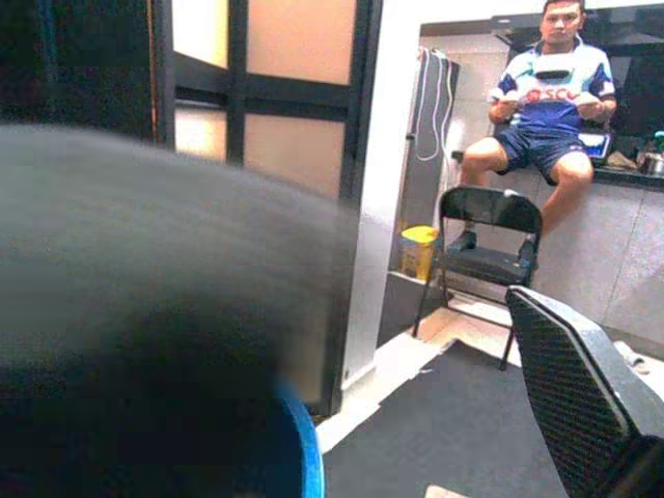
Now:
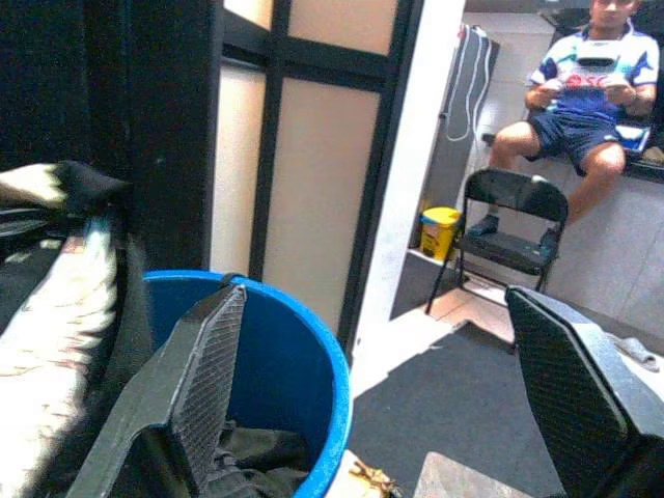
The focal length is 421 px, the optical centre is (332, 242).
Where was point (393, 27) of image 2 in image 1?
[352, 57]
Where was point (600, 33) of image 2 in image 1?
[552, 48]
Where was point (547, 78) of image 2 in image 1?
[506, 91]
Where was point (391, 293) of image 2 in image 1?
[376, 319]
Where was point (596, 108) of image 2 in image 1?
[558, 120]
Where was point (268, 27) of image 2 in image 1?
[225, 66]
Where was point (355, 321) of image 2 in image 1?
[340, 353]
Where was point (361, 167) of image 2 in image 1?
[332, 197]
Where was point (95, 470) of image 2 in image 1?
out of view
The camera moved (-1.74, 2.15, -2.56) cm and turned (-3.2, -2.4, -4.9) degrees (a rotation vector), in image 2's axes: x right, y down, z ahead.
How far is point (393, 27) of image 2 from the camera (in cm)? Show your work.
Match in image 1: (352, 57)
Lens distortion: small
Without the rotation = (352, 57) rotated by (3.2, 2.4, 4.9) degrees = (388, 31)
Shift in x = 388 − 393 = -5 px, too small to triangulate
Depth by eye ≈ 96.5 cm
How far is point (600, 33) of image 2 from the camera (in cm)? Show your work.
Match in image 1: (552, 48)
Lens distortion: small
Without the rotation = (552, 48) rotated by (3.2, 2.4, 4.9) degrees = (599, 35)
Shift in y = 35 − 33 = 2 px, too small to triangulate
Depth by eye ≈ 160.4 cm
